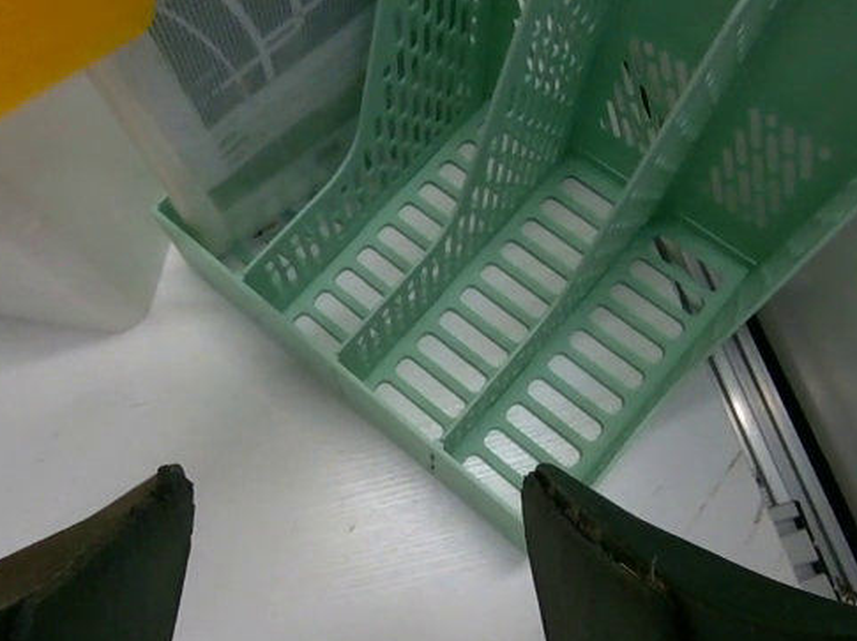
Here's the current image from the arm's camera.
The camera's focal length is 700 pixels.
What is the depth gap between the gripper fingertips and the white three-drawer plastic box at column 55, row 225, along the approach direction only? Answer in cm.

23.9 cm

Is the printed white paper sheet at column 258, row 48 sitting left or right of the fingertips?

left

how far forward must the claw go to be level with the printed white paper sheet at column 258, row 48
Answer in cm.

25.9 cm

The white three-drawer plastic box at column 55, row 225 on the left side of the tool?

yep

